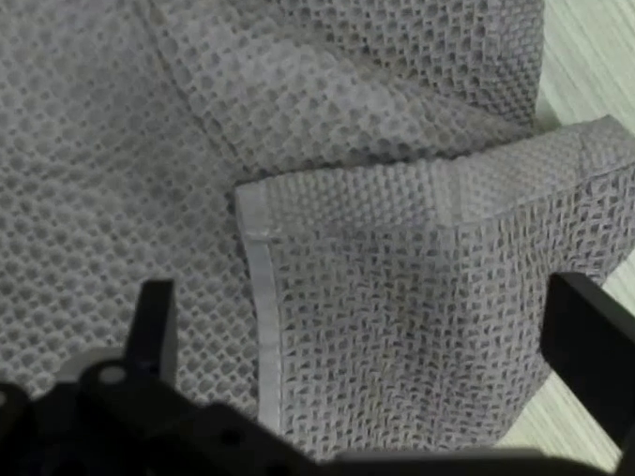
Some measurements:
More than 0.13 metres between the camera and the spot at pixel 143,244? True or false? Answer: True.
Depth of the spot at pixel 216,182 from the viewer (m)? No need to be exact. Answer: 0.21 metres.
Give the depth of the spot at pixel 450,7 relative to the camera. Measure in m. No need to be exact. Answer: 0.22 metres.
Range to the spot at pixel 235,40 (m)? No need to be exact. Answer: 0.20 metres.
Has the spot at pixel 385,330 got more than 0.4 metres of space between it and the camera? True or false? Answer: False.
Based on this photo, what's the distance between the spot at pixel 566,440 and the spot at pixel 385,330 (m)? No need to be exact. Answer: 0.10 metres.
Is the gap between the camera and the spot at pixel 566,440 smaller than 0.1 metres? True or false? Answer: False.
What is the distance between the camera and the spot at pixel 271,128 (m)? No need to be exact. Answer: 0.21 metres.
